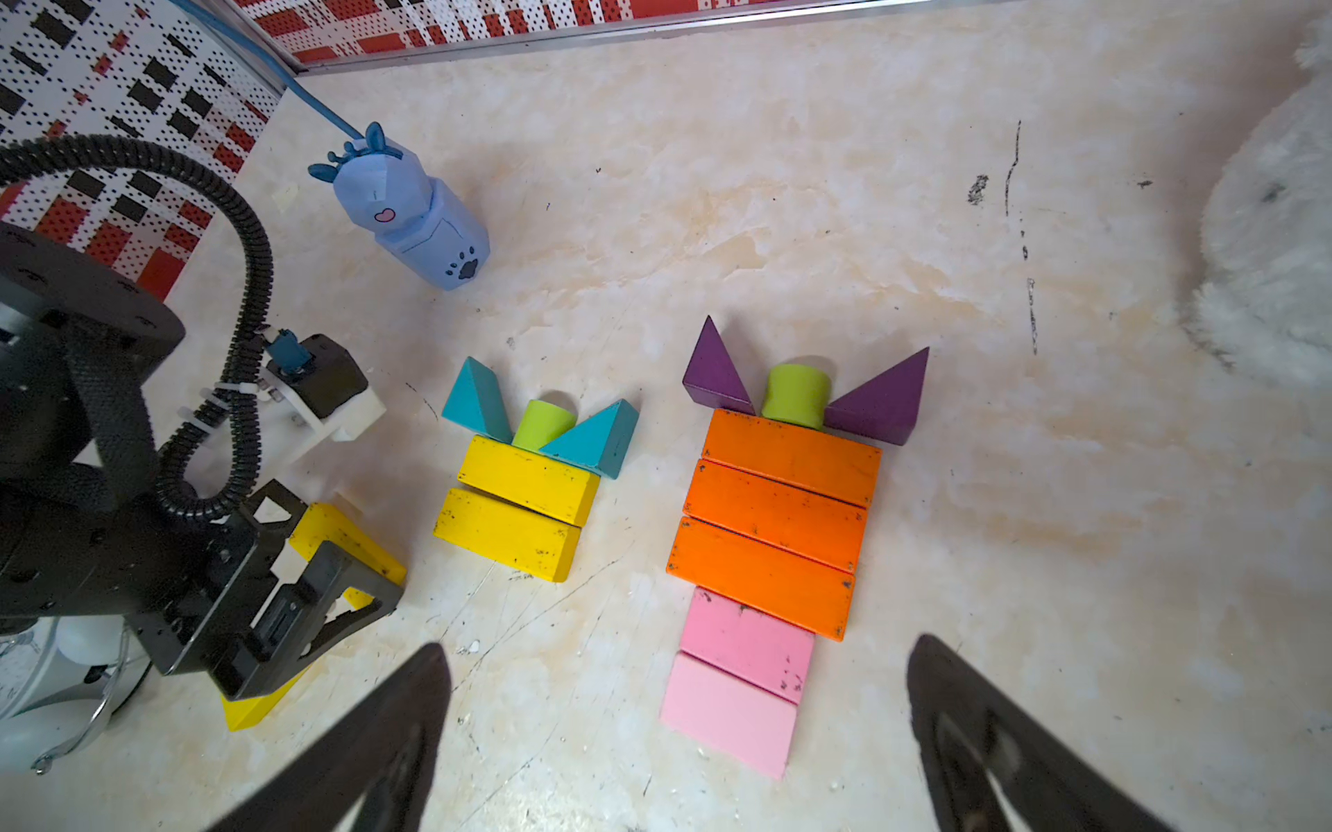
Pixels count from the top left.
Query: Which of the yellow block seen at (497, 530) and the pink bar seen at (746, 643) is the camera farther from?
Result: the yellow block
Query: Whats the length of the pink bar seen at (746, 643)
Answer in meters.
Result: 0.059 m
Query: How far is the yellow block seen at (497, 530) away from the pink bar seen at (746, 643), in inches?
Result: 6.1 in
